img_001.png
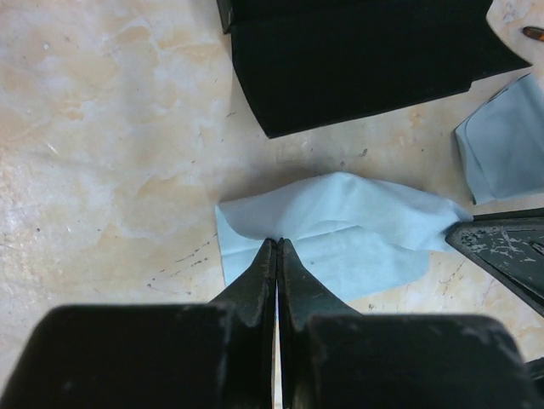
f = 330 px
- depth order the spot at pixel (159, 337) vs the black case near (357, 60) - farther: the black case near (357, 60)
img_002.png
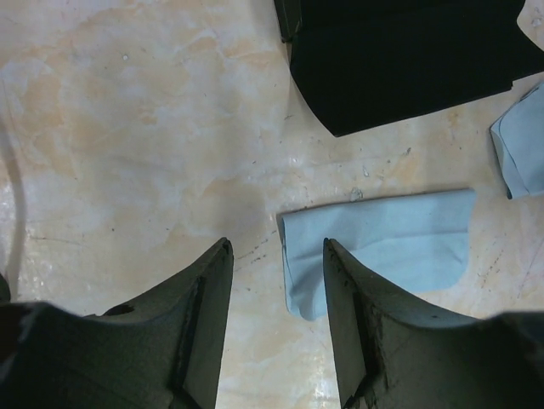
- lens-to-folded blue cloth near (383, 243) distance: 0.210 m
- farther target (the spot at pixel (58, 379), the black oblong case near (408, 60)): the black oblong case near (408, 60)
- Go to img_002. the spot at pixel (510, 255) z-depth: 0.247 m
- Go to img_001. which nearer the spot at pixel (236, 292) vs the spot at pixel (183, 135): the spot at pixel (236, 292)
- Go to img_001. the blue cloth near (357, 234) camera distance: 0.199 m
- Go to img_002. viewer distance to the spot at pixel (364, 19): 0.173 m
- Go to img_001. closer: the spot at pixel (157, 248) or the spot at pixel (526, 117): the spot at pixel (157, 248)
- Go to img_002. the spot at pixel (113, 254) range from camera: 0.165 m
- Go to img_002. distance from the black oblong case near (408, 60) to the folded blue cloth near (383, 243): 0.109 m
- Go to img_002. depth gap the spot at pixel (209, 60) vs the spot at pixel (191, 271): 0.059 m
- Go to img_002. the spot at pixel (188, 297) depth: 0.084 m
